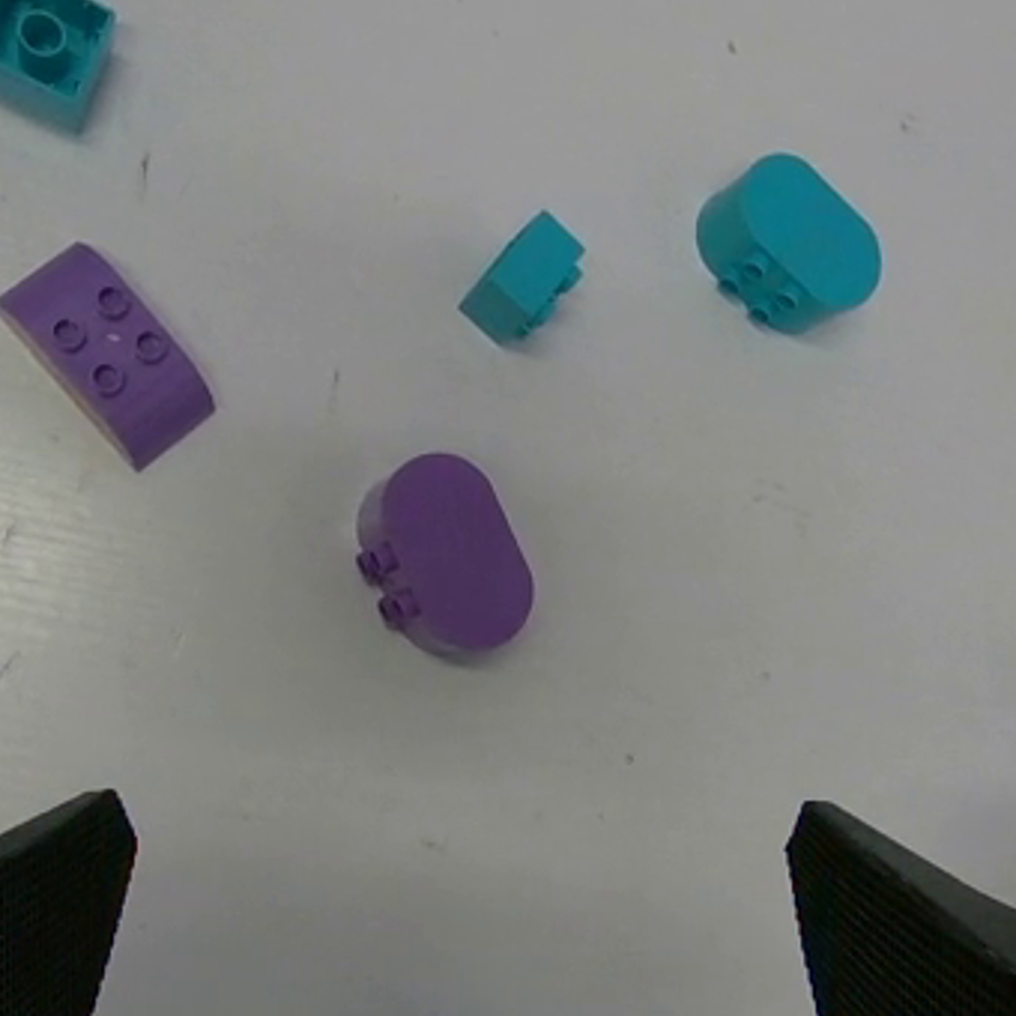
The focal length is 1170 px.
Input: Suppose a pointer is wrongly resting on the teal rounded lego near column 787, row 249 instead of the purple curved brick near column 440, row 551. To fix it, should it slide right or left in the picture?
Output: Left.
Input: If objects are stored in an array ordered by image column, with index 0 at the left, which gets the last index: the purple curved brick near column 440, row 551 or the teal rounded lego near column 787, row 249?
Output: The teal rounded lego.
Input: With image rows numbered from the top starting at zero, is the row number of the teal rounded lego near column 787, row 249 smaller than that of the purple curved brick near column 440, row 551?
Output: Yes.
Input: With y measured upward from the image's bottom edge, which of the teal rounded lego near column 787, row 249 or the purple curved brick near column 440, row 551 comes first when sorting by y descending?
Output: The teal rounded lego.
